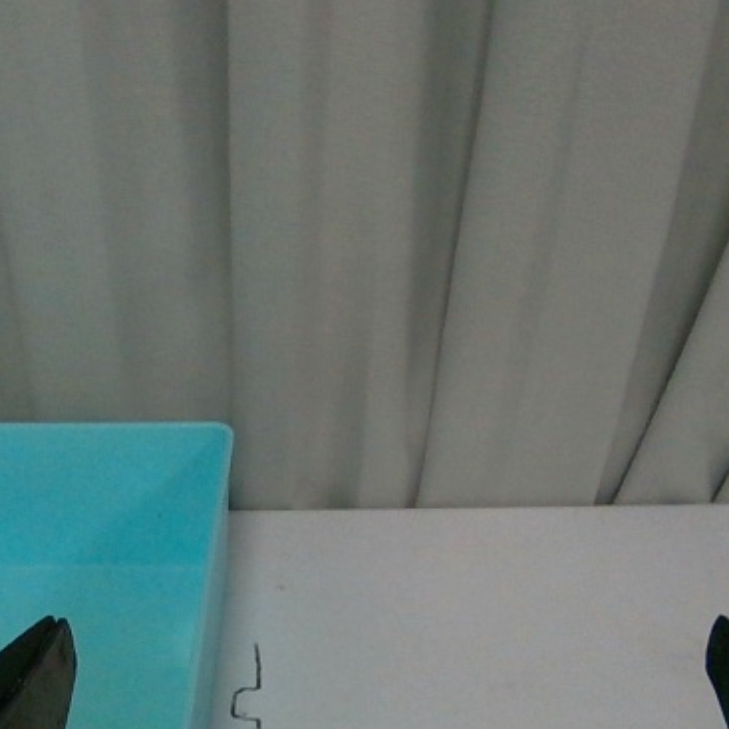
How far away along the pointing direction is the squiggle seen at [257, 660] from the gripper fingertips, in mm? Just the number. 244
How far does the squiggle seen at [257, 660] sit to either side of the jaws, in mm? 37 to the left
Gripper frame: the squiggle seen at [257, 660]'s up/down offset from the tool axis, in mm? 246 down
